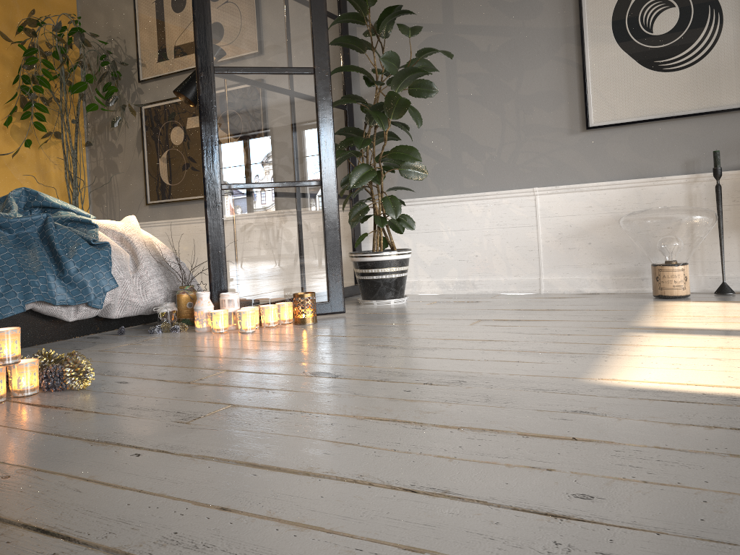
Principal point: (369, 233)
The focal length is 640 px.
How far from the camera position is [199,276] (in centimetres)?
492

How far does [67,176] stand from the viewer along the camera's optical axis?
17.5ft

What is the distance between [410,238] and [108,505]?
312 centimetres

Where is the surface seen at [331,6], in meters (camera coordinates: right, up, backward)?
(-0.25, 1.44, -4.05)

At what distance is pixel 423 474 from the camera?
3.45ft

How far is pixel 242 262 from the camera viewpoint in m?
3.05

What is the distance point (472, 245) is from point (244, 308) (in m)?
1.56

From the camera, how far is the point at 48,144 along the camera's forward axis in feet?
17.0

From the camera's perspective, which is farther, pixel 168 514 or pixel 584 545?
pixel 168 514

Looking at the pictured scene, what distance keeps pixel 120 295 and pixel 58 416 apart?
1476 millimetres

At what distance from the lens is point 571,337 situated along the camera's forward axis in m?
2.21

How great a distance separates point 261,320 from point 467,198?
60.7 inches

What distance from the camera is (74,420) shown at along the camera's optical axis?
152 cm

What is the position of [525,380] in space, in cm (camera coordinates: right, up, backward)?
(40, -38, -164)

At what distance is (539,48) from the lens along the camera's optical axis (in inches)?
142

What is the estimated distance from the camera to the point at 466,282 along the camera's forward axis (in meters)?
3.84

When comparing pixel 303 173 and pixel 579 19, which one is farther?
pixel 579 19

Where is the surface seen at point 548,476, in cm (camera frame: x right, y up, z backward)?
(28, -38, -101)

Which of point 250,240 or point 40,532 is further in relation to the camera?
point 250,240

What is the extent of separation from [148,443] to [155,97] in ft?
14.0

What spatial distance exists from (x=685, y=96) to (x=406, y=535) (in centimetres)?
305

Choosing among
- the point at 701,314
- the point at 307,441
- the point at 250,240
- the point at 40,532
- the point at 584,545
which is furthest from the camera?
the point at 250,240

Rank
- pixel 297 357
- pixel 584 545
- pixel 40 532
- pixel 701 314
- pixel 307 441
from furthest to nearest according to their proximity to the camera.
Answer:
1. pixel 701 314
2. pixel 297 357
3. pixel 307 441
4. pixel 40 532
5. pixel 584 545
